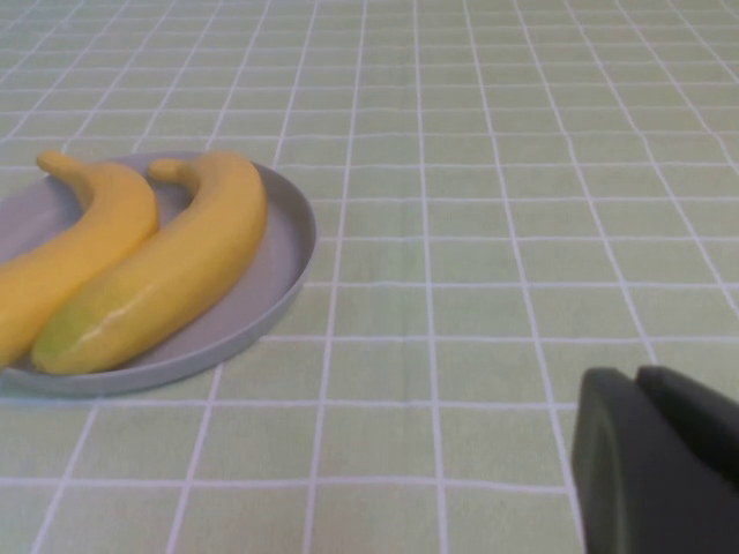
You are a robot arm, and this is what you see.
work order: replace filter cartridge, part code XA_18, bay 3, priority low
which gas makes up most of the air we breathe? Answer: nitrogen
farther from camera: pixel x=147, y=405 or the grey-blue plate at x=278, y=266? Answer: The grey-blue plate at x=278, y=266.
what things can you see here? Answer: there are two bananas on a round greyish plate, a surface with a grid of pale lines, and a dark gripper at the edge.
Depth reading at the bananas at x=163, y=271 (inches)? Answer: About 12.1 inches.
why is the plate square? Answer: it isn't, it's round
Which of the two, pixel x=321, y=202 or pixel x=57, y=435, is further from the camera? Answer: Pixel x=321, y=202.
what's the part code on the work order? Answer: XA_18
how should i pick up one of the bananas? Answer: grip it gently around the middle and lift it slowly so it doesn't get squashed or bruised.
